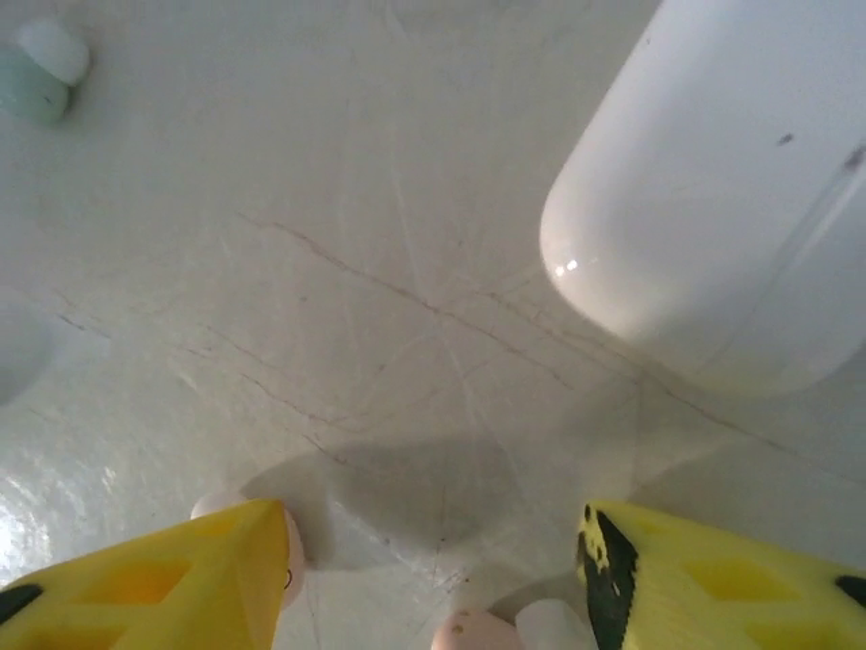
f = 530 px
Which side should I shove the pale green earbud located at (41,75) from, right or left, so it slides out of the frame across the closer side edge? Right.
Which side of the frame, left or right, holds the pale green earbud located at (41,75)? Left.
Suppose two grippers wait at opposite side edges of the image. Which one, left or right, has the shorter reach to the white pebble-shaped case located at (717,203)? Right.
